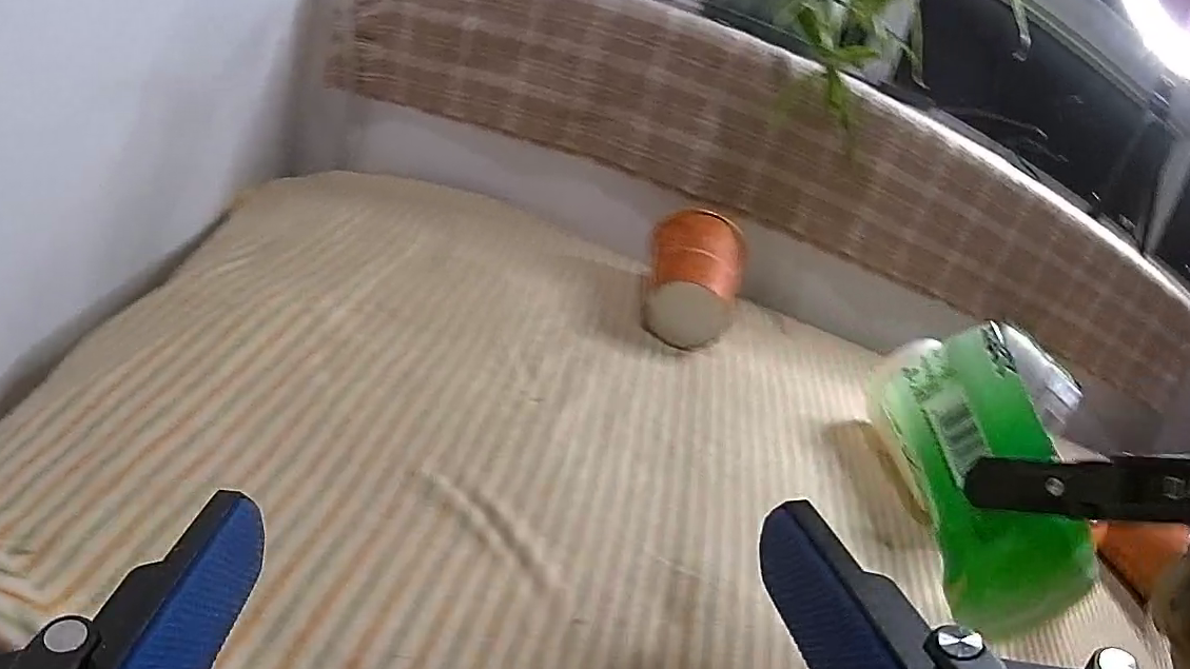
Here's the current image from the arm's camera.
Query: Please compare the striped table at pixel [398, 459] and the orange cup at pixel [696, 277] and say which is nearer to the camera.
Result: The striped table is closer to the camera.
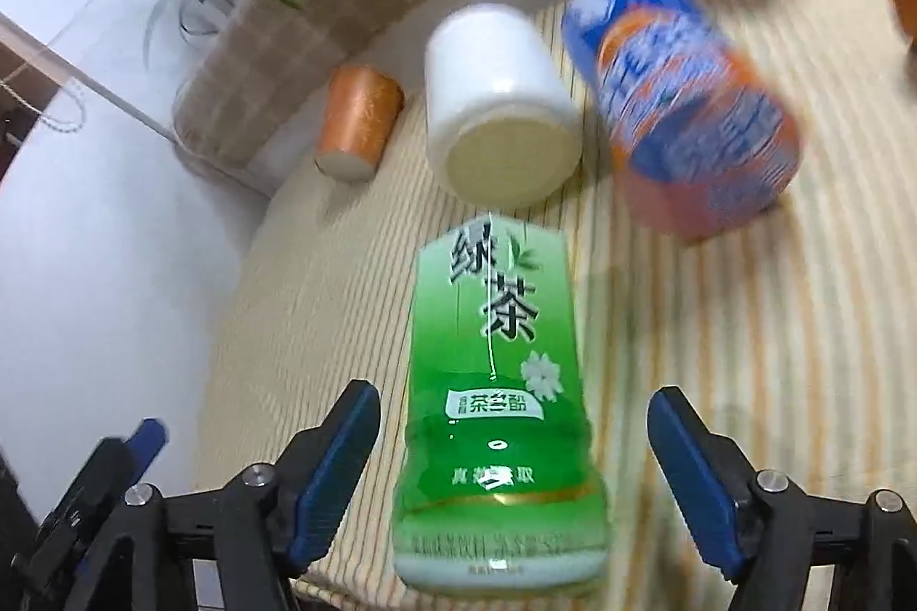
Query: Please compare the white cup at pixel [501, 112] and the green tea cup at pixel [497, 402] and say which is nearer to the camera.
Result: The green tea cup is closer to the camera.
